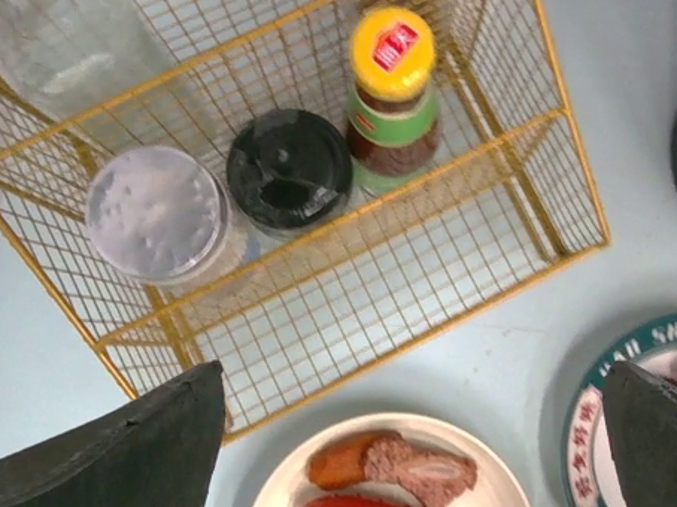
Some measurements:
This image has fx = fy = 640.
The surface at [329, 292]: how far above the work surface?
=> Approximately 0.0 cm.
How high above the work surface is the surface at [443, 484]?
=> Approximately 1.7 cm.
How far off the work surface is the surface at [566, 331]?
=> Approximately 0.0 cm.
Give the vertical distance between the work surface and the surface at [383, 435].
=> Approximately 2.2 cm.
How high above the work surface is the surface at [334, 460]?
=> Approximately 2.2 cm.
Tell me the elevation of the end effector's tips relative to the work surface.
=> Approximately 31.3 cm.
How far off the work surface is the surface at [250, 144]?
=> Approximately 15.0 cm.
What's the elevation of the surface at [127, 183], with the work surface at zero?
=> Approximately 19.2 cm.
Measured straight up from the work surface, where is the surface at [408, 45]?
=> Approximately 22.8 cm.
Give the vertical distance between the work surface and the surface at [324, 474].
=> Approximately 2.1 cm.
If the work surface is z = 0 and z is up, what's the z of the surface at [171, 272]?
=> Approximately 19.0 cm.
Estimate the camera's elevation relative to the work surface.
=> Approximately 46.3 cm.
